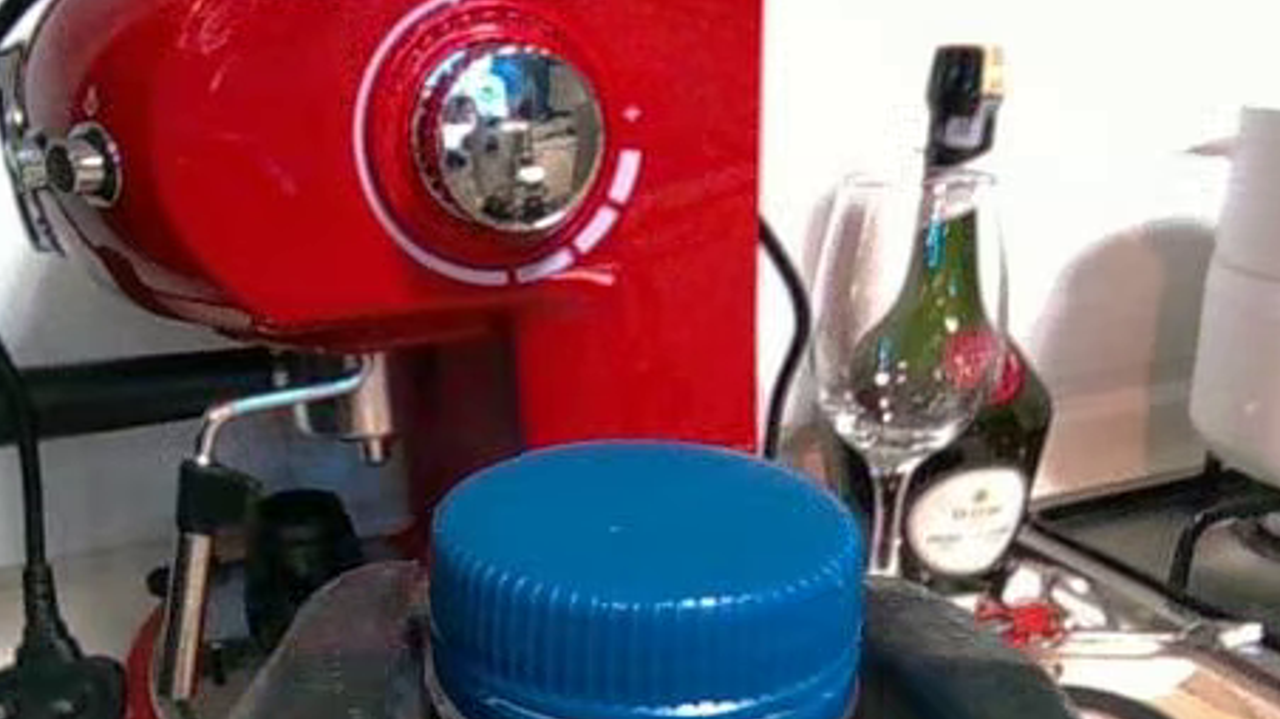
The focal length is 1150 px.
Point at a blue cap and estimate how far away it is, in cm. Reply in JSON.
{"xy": [644, 598], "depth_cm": 6.9}
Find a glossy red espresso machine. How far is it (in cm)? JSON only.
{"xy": [448, 165], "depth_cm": 29.2}
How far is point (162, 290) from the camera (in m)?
0.314
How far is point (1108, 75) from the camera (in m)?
0.600
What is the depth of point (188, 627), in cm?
36.0
